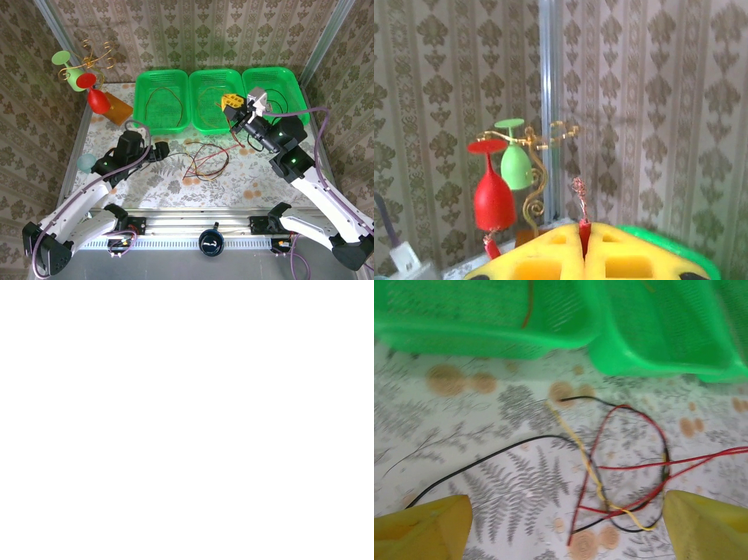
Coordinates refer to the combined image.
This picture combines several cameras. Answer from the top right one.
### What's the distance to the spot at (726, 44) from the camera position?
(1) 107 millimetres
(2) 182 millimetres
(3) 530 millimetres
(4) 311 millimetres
3

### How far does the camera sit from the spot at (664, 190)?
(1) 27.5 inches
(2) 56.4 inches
1

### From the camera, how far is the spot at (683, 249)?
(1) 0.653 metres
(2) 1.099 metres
1

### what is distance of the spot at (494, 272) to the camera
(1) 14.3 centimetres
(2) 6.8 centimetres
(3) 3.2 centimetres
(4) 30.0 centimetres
2

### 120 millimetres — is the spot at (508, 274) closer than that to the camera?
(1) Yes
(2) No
1

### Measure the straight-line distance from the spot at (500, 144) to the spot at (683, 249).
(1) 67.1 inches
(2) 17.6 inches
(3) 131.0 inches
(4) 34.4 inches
2

